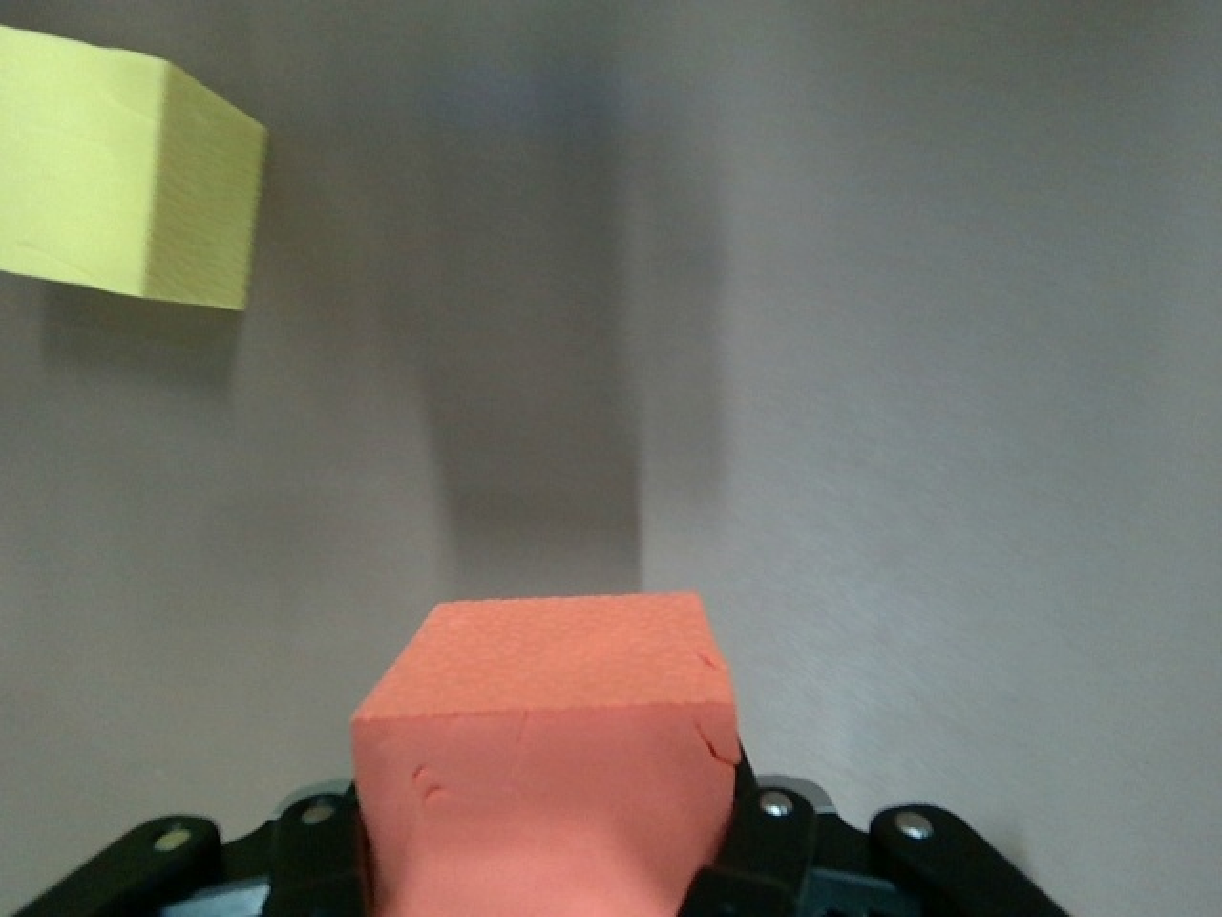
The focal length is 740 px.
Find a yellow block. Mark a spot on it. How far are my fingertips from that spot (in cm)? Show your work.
Where the fingertips would meet: pixel (566, 730), depth ~ 16.4 cm
Yellow block: pixel (128, 163), depth ~ 18.4 cm
Forward = object depth - fingertip depth = 18.4 - 16.4 = 2.0 cm
Right of the fingertips ~ -11.1 cm
Down from the fingertips ~ -13.5 cm
Total distance = sqrt(forward**2 + right**2 + down**2) = sqrt(2.0**2 + (-11.1)**2 + (-13.5)**2) = 17.6 cm
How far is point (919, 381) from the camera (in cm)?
22.8
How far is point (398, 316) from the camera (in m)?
0.242
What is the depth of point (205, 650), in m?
0.267
